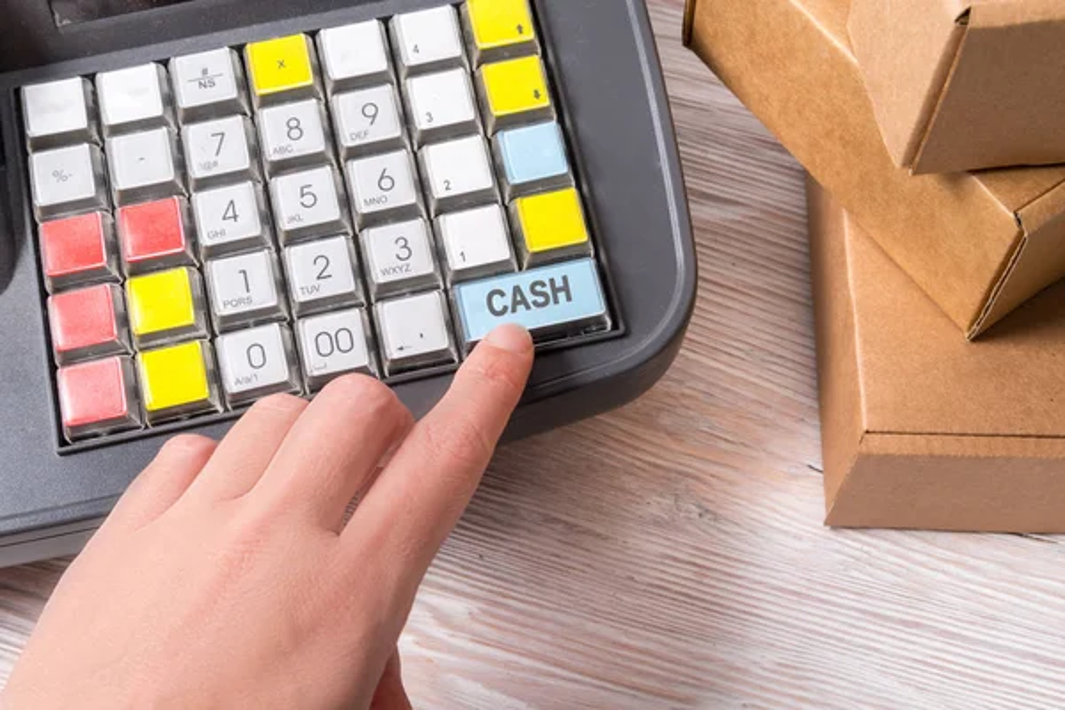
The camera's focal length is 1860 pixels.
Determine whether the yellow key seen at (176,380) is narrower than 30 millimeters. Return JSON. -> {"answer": true}
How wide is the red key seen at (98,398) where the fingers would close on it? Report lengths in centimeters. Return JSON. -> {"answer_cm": 1.8}
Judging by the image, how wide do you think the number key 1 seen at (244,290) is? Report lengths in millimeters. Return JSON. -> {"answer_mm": 16}
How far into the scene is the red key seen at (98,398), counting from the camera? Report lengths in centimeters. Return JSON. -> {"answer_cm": 42.7}
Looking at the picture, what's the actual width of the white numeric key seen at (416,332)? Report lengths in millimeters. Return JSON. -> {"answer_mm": 17}
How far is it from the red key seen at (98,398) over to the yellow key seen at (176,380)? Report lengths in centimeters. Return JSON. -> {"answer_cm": 1.8}
